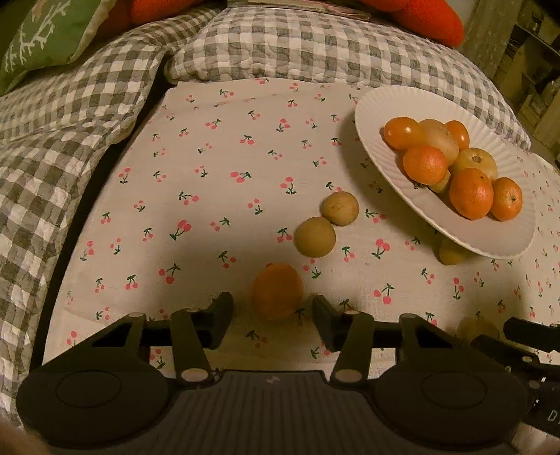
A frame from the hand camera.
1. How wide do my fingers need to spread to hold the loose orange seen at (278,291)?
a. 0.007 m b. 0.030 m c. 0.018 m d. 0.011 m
b
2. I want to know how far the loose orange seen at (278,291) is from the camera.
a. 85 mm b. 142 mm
b
